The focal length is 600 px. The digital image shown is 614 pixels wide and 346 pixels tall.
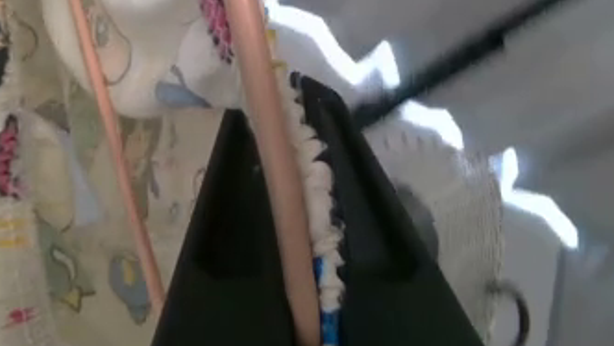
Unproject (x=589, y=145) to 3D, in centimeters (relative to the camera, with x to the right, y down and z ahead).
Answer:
(63.2, -6.7, 143.4)

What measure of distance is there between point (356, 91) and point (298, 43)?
184 mm

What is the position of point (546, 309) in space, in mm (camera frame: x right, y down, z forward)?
(603, 344, 1648)

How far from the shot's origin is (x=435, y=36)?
1.345 meters

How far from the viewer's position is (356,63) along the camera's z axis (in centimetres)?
149.4

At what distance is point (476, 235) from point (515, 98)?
1.635 feet

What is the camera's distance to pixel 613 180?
58.69 inches

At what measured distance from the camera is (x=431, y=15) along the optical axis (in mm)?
1299

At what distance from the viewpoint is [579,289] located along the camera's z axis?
5.328ft

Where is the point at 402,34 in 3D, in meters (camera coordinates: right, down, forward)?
(0.214, -0.317, 1.375)

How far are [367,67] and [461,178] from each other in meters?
0.538

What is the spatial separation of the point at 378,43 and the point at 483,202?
53.4 cm

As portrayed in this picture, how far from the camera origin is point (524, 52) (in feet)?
4.190

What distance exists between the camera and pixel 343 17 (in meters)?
1.392

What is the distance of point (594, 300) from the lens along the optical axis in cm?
157.3

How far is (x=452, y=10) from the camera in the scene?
126.9cm
